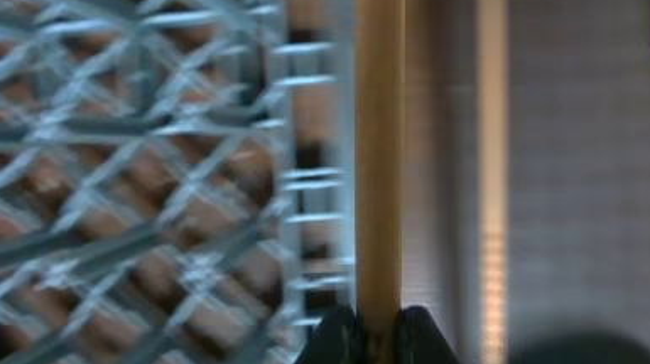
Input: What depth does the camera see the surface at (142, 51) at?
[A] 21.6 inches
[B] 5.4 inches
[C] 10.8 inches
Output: [C]
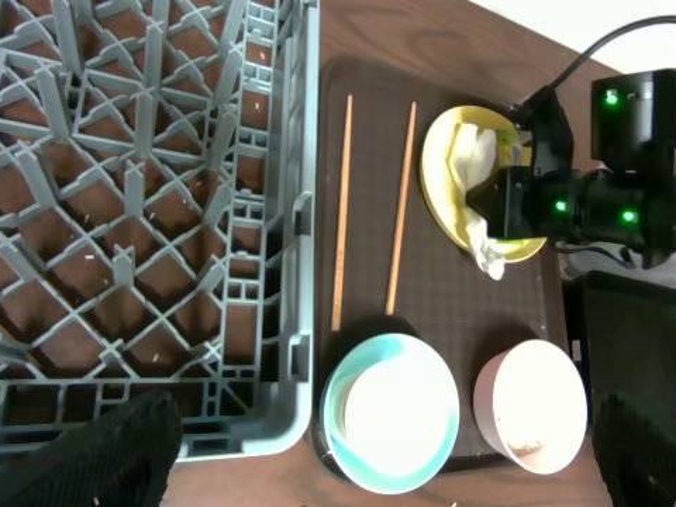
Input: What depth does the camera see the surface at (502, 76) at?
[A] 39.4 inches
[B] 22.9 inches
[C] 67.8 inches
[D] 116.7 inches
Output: [B]
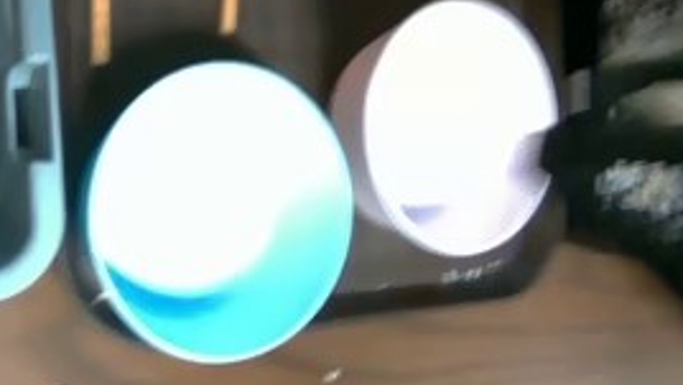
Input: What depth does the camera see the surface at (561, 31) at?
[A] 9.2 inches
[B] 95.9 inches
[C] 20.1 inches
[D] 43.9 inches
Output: [C]
